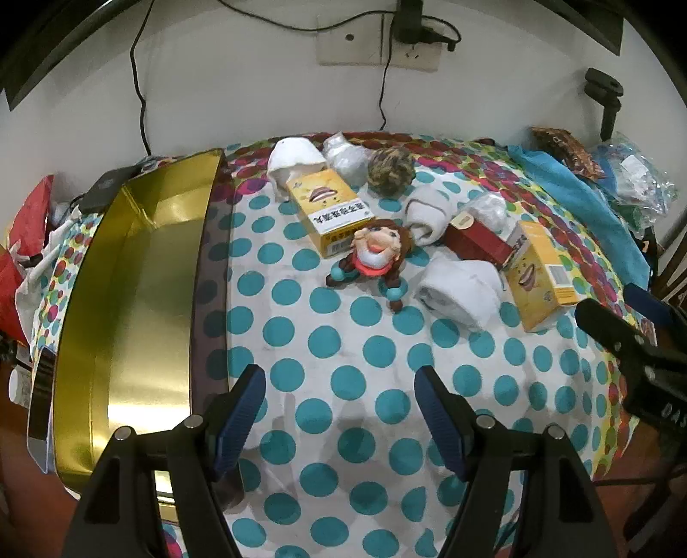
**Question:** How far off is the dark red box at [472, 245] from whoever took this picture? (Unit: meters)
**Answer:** 0.204 metres

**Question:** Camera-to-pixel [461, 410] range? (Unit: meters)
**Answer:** 0.076 metres

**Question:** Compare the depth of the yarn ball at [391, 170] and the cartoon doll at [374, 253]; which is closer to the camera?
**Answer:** The cartoon doll

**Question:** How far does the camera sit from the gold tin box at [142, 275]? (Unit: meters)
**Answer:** 0.220 metres

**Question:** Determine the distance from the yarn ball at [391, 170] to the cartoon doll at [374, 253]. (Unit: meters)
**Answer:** 0.114 metres

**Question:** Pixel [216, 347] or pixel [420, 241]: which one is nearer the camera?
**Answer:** Pixel [216, 347]

